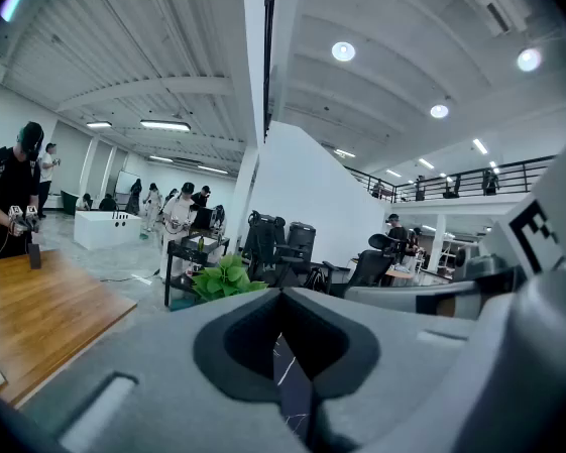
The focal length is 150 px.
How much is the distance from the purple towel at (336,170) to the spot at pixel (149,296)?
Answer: not in view
